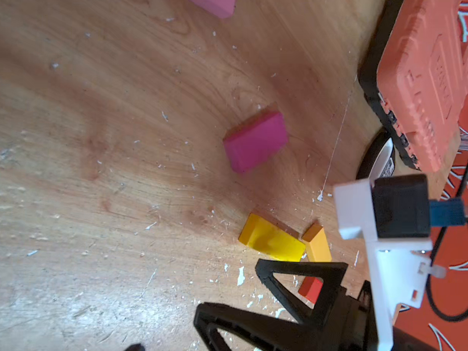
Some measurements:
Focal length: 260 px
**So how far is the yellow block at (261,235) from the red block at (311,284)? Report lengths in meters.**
0.125

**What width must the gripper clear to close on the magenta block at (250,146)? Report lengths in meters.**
0.032

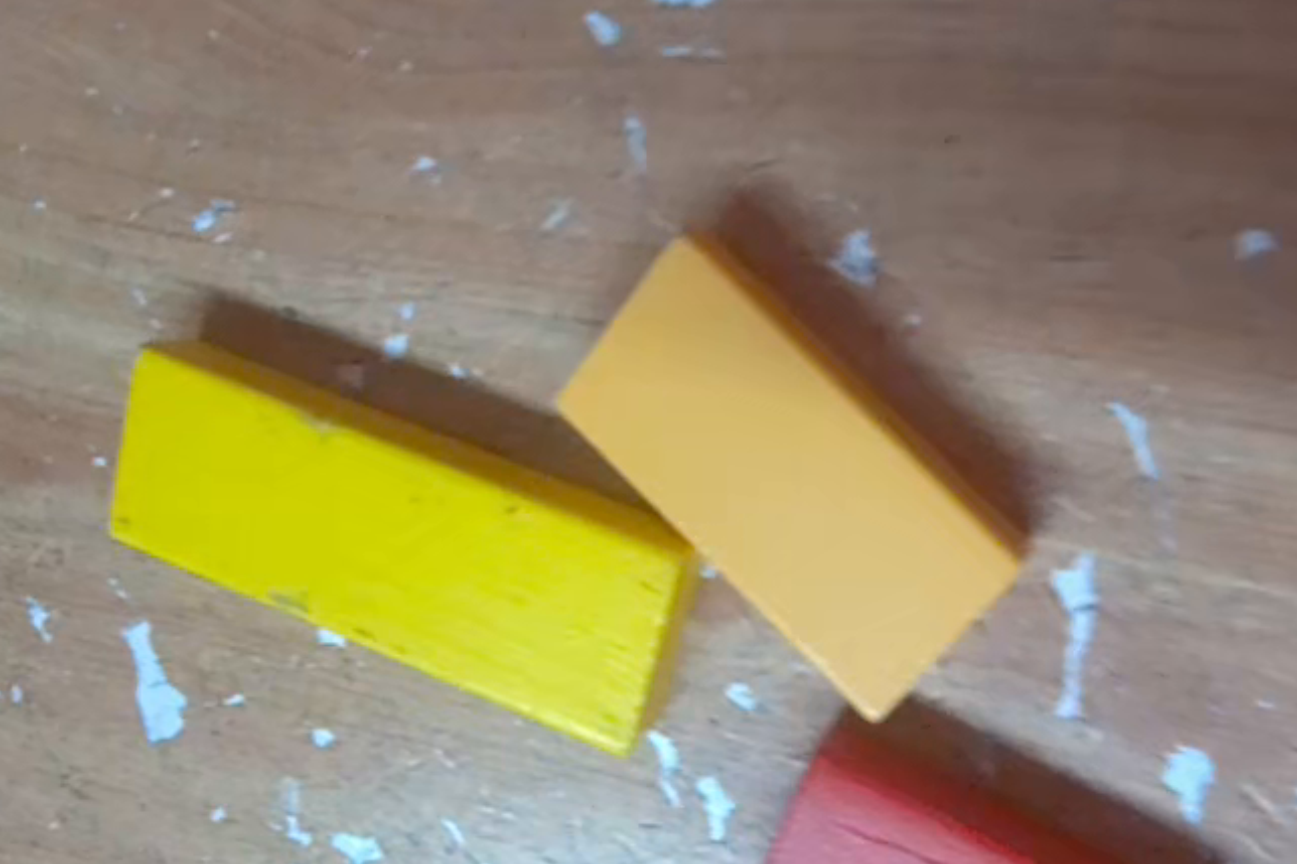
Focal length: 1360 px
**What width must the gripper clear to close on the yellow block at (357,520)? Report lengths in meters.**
0.032

